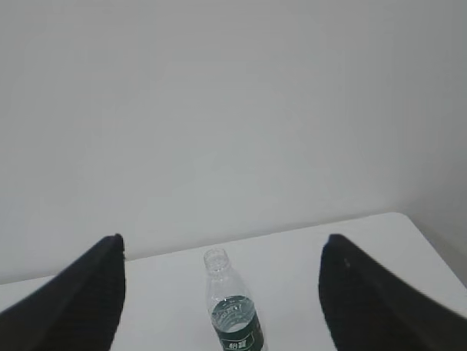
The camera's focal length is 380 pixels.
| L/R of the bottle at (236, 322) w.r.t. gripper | Right. |
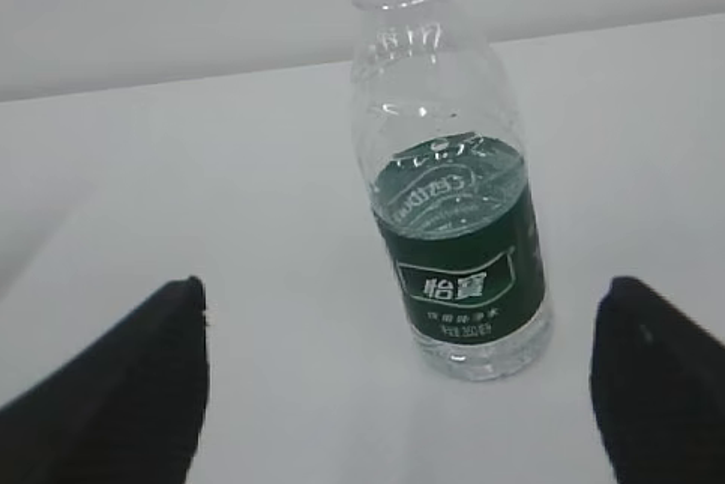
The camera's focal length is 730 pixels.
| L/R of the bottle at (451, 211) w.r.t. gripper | Right. |
